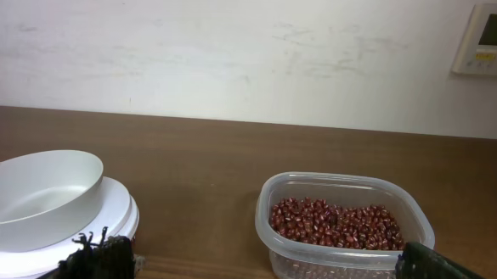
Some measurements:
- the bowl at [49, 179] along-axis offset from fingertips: 19.7 cm
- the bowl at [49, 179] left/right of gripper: left
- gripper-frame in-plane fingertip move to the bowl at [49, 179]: left 25.3 cm, down 8.7 cm
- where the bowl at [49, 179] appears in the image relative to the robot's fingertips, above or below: above
